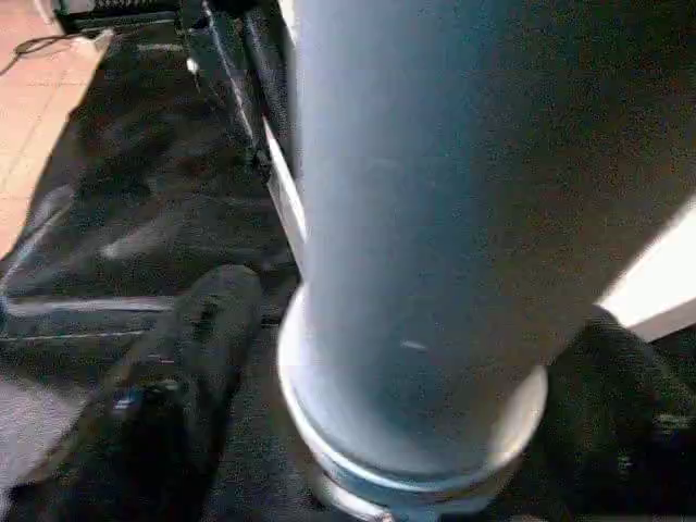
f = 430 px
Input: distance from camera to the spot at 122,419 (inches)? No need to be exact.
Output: 2 in
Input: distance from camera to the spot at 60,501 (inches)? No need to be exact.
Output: 2 in
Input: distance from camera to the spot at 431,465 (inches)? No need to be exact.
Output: 3 in
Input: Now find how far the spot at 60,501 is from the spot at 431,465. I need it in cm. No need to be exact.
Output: 6 cm
